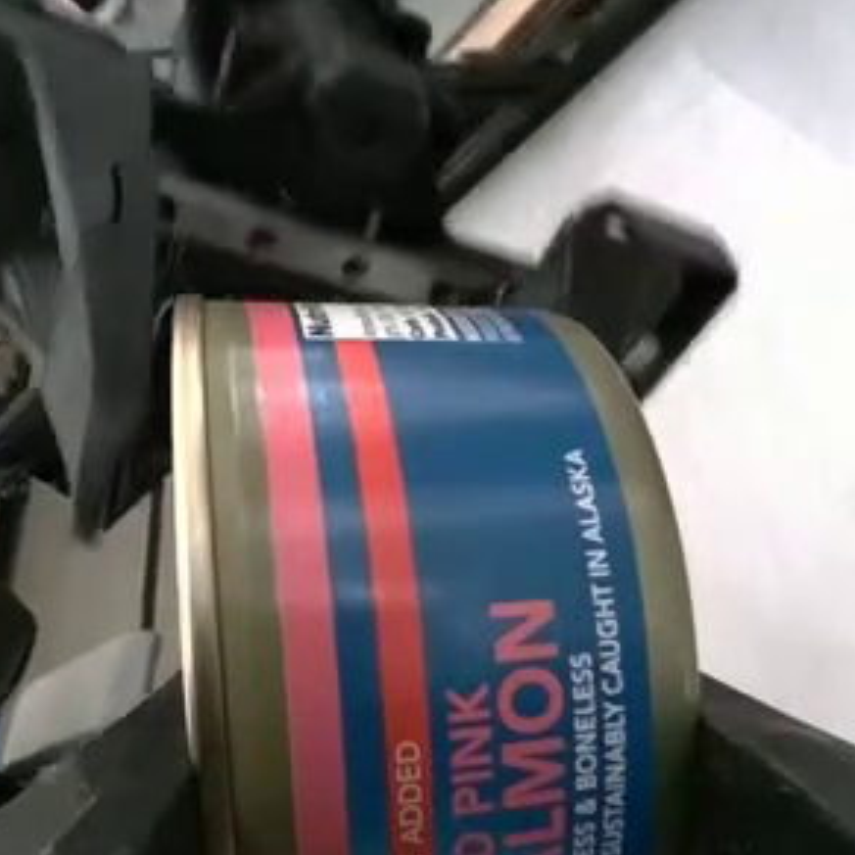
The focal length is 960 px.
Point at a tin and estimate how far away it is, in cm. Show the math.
Location: (439, 639)
Opposite edges: (187, 672), (693, 624)
Span in the image = sqrt((693 - 187)**2 + (672 - 624)**2) = 508 px
Actual span ~ 4.5 cm
Depth = focal length * actual span / span in the image = 960 * 4.5 / 508 = 8.5 cm
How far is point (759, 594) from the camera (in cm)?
34.6
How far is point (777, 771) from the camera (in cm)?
7.4
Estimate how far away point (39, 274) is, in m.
0.166
